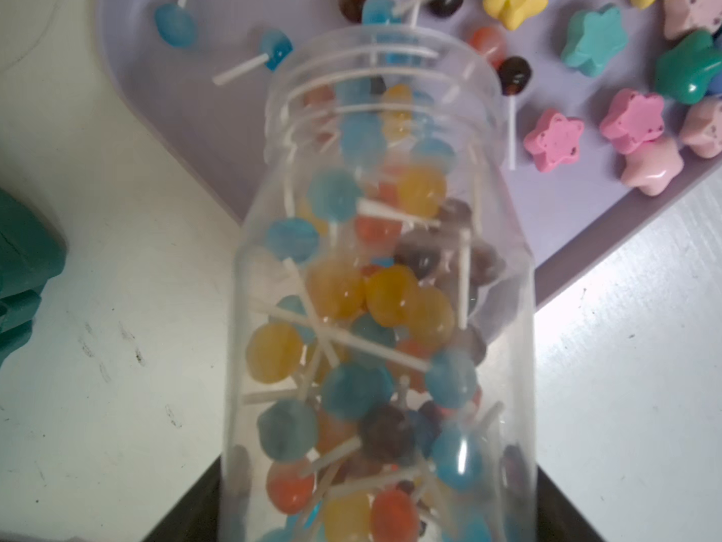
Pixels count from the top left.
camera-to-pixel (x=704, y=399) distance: 186 mm.
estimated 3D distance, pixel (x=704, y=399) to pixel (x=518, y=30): 215 mm.
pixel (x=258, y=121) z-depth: 156 mm.
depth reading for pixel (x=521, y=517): 72 mm.
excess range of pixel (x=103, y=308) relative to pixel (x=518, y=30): 51 mm.
